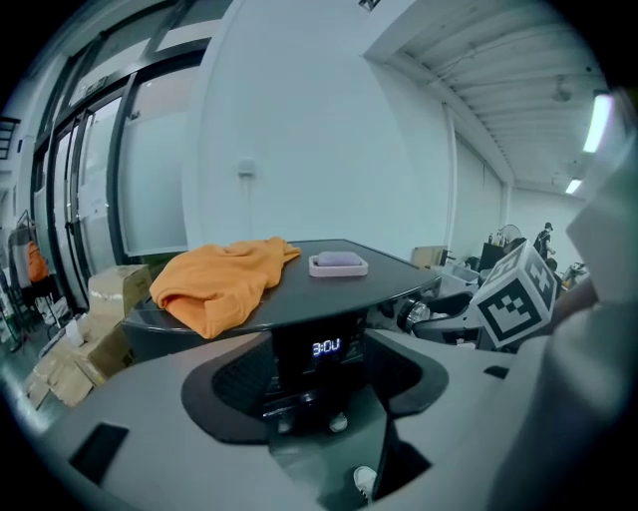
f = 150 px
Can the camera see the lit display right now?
yes

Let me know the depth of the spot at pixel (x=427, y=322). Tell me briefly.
Maybe 18.9 cm.

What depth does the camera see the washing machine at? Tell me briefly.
I don't see a washing machine.

